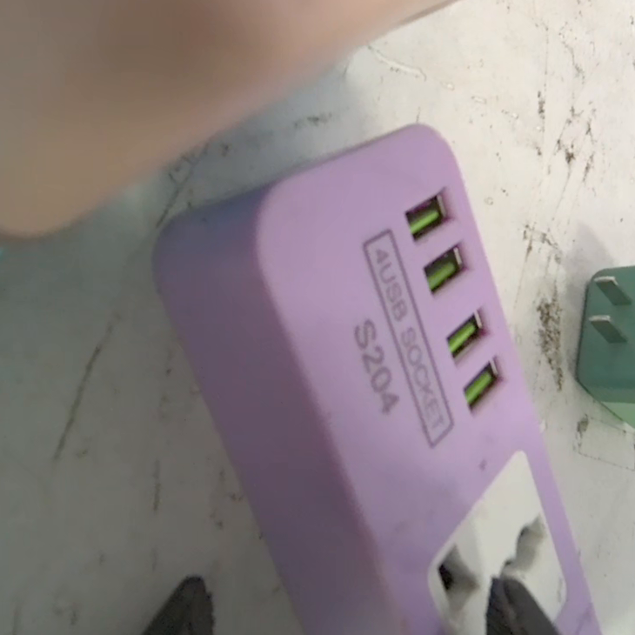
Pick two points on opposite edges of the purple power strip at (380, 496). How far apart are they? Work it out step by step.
True size ≈ 5.7 cm
Endpoints: (266, 541), (540, 434)
Size in pixels = √((540 − 266)² + (541 − 434)²) = 294 px
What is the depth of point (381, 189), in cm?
9.5
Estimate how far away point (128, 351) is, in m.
0.10
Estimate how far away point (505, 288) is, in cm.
17.3
